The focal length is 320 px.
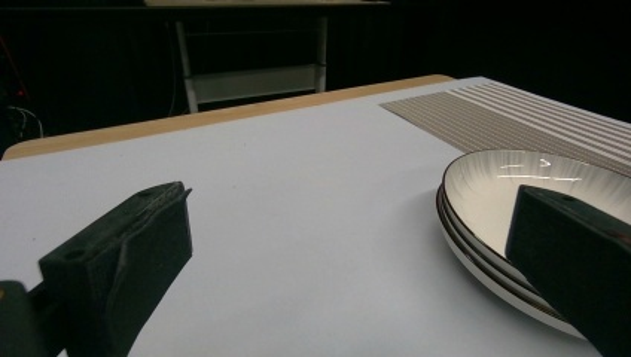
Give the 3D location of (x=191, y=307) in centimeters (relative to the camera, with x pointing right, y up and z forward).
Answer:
(-8.0, -8.2, 20.7)

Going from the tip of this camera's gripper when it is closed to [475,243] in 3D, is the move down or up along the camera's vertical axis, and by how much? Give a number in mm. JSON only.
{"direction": "down", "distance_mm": 33}

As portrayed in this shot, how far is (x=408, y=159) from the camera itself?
376 millimetres

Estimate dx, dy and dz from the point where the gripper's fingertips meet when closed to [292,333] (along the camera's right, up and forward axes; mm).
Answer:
(-24, -86, 81)

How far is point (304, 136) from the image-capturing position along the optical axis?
418 millimetres

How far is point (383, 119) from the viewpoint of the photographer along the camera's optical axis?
1.544ft

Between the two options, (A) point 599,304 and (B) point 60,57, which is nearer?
(A) point 599,304

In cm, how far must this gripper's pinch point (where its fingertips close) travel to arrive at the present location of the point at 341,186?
21.4

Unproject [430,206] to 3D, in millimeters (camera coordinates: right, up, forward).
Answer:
(109, -26, 307)

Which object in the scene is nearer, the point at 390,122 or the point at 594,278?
the point at 594,278

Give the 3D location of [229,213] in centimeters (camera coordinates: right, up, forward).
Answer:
(-7.6, -3.1, 28.6)

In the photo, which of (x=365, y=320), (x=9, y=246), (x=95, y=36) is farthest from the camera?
(x=95, y=36)

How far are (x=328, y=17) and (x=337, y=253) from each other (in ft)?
3.885

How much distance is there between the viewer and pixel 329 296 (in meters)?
0.218

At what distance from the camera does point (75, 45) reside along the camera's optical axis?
1331 millimetres

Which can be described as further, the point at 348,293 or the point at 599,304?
the point at 348,293

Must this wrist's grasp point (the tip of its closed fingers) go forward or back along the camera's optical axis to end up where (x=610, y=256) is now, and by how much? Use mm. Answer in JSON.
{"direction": "back", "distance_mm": 51}

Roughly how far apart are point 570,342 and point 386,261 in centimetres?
12.0

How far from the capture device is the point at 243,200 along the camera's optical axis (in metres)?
0.303

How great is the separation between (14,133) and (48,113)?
0.148 meters

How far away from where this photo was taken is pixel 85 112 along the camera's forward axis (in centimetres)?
145.2

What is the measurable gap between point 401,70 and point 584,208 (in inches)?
63.72

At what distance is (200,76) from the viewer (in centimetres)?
158.0

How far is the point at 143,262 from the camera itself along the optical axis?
6.6cm

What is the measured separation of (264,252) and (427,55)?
135.8 centimetres

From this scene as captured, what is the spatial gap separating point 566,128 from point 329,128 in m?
0.338

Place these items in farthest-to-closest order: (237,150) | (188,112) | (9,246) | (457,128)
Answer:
(188,112) > (457,128) > (237,150) > (9,246)
